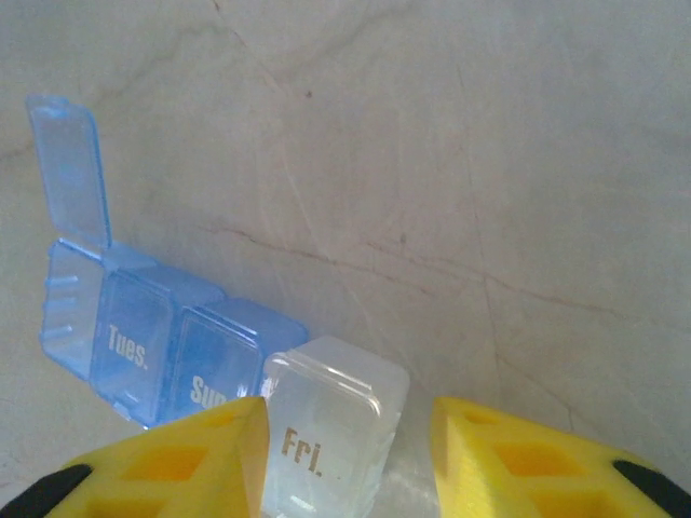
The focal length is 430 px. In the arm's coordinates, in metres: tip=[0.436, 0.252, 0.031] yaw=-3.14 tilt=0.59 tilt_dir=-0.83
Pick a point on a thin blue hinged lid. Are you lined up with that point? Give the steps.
Thin blue hinged lid: at (63, 124)
Going straight down, the gripper lands at: (347, 420)
Offset right in the image ≈ -0.122 m
Offset up in the image ≈ 0.084 m
Image right, in the arm's axes = (cos(yaw), sin(yaw)) = (cos(-3.14), sin(-3.14)) = (-1.000, -0.002)
Image up, in the arm's axes = (-sin(yaw), cos(yaw)) = (0.002, -1.000)
Move = offset right * image right + offset up * image up = -0.122 * (-1.000, -0.002) + 0.084 * (0.002, -1.000) = (0.122, -0.084) m
Goal = tip + move = (0.436, 0.252) + (0.122, -0.084) = (0.558, 0.168) m
Length of the move = sqrt(0.122^2 + (-0.084)^2) = 0.148 m
Lined up (within 0.02 m)? 0.148 >= 0.02, so no
